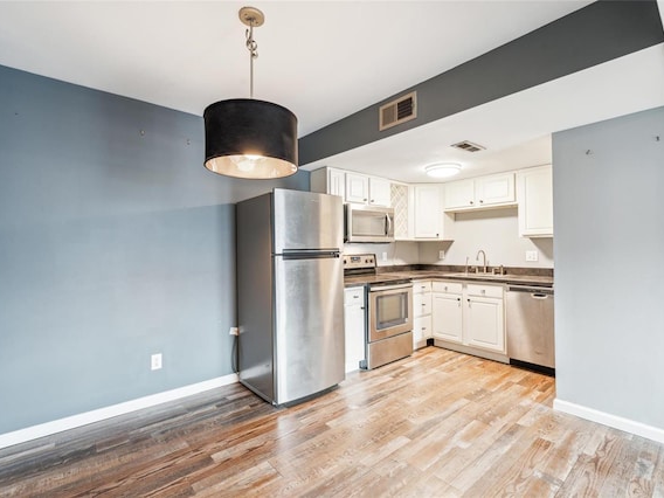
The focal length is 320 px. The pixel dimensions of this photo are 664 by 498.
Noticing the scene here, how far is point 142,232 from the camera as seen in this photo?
2716 millimetres

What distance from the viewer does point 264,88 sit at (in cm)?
254

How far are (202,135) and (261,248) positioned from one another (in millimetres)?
1257

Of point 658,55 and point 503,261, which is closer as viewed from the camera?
point 658,55

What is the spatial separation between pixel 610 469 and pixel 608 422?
1.95 ft

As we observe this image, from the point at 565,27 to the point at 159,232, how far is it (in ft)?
10.3

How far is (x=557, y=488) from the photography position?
1.72 metres

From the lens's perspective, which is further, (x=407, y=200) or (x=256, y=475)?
(x=407, y=200)

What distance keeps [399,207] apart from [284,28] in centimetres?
293

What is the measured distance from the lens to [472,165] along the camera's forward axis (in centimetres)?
366

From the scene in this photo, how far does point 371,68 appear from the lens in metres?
2.26

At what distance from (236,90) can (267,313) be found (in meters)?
1.82

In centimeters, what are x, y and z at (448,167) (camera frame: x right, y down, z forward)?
(127, -89, 353)

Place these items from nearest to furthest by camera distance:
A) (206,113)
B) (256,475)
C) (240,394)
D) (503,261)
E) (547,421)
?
(206,113) < (256,475) < (547,421) < (240,394) < (503,261)

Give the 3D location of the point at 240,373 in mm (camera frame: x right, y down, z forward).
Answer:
(-892, 1213, 3160)

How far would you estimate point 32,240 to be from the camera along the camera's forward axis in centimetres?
227

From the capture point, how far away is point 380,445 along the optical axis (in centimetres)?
211

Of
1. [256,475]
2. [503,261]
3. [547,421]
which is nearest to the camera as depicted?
[256,475]

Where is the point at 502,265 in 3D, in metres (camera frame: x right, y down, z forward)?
(2.24, 0.22, 4.24)

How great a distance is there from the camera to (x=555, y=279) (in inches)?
101

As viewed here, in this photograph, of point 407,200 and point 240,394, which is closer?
point 240,394

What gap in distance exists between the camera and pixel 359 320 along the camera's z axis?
3.40 m

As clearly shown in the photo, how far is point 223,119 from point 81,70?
5.39ft
